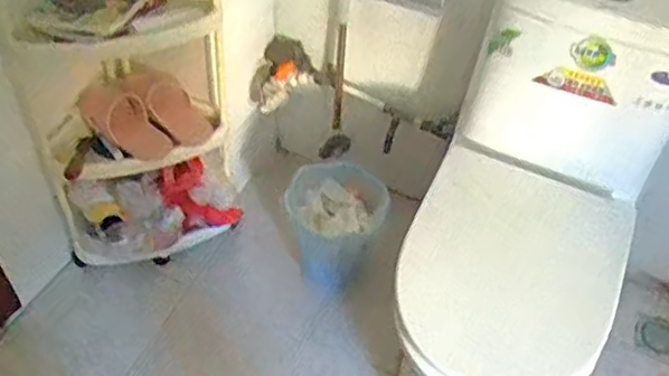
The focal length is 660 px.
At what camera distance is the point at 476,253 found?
3.716 feet

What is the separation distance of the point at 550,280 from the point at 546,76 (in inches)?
14.05

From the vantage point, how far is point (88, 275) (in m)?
1.500

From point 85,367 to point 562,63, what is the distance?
1135mm

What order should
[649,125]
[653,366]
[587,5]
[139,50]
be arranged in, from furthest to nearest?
1. [653,366]
2. [139,50]
3. [649,125]
4. [587,5]

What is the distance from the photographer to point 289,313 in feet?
5.441

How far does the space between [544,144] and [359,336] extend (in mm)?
583

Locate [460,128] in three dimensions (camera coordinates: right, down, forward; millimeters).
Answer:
(283, -134, 1484)

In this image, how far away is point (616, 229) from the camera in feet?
3.895

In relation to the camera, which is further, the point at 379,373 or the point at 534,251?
the point at 379,373

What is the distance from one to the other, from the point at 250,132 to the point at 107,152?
455 millimetres

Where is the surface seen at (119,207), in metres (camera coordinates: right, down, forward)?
(-0.471, 0.043, 1.445)

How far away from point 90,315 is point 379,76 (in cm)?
84.5

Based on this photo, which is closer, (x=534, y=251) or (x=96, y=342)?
(x=534, y=251)

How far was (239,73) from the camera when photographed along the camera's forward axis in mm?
1594

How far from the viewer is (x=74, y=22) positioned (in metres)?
1.100

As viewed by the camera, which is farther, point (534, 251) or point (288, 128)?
point (288, 128)

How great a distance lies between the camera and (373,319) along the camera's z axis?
148.2 cm

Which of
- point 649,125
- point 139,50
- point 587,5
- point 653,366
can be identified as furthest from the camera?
point 653,366

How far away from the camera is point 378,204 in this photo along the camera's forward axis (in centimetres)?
152.0

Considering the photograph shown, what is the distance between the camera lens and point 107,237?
146.5 cm

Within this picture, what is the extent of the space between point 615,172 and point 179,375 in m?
1.044

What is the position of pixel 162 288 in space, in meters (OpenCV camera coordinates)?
(-0.411, 0.239, 1.580)
